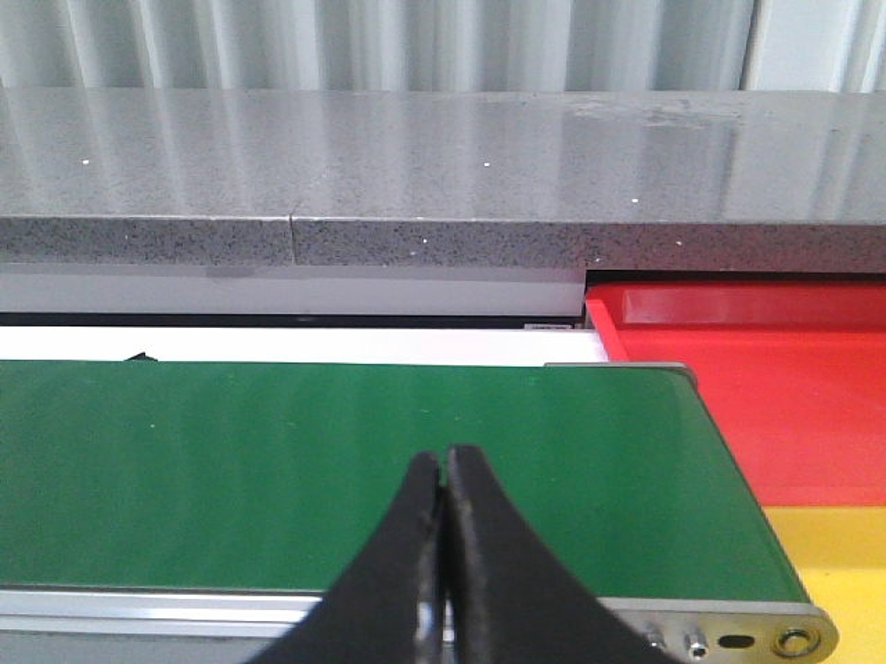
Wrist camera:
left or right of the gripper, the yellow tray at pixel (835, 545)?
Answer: right
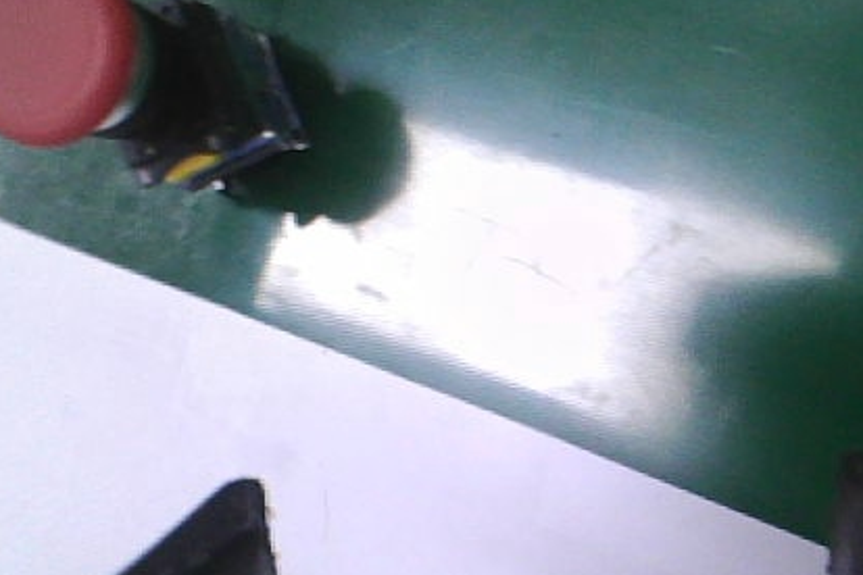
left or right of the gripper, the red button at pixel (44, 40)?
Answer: left
